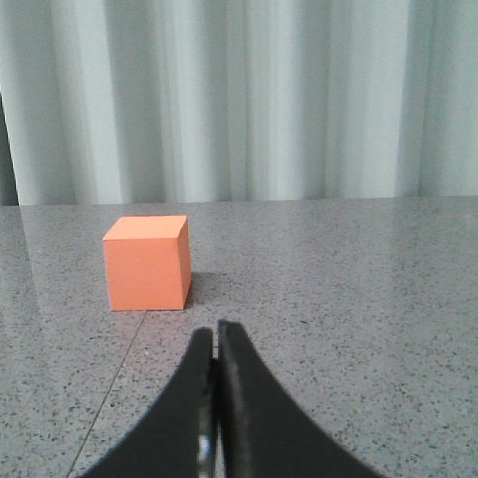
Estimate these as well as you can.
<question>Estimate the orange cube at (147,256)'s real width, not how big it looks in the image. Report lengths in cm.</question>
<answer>7.0 cm</answer>
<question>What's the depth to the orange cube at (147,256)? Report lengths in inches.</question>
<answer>15.1 in</answer>
